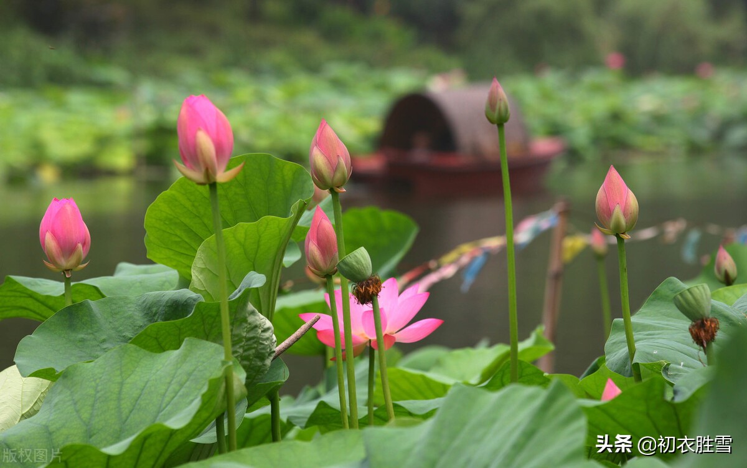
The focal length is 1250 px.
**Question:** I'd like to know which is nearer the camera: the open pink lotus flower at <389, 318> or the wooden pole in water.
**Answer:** the open pink lotus flower

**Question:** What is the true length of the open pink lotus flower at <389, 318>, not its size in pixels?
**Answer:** 0.7 ft

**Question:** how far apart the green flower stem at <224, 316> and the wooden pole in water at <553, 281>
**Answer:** 5.5 ft

